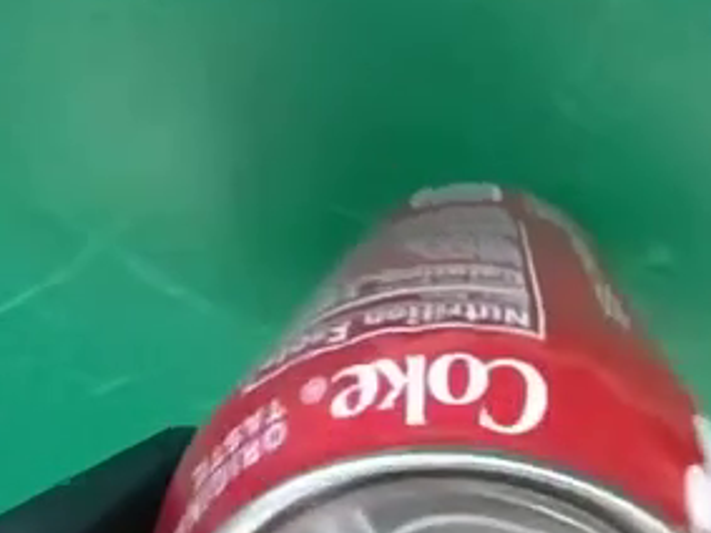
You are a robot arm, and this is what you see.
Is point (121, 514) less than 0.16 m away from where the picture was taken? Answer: Yes
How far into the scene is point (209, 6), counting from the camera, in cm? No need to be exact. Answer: 18 cm
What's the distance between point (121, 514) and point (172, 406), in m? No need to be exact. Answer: 0.12 m
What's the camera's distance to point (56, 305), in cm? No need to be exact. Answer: 20 cm
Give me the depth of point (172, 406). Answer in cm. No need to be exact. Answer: 20 cm
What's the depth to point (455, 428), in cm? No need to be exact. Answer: 7 cm
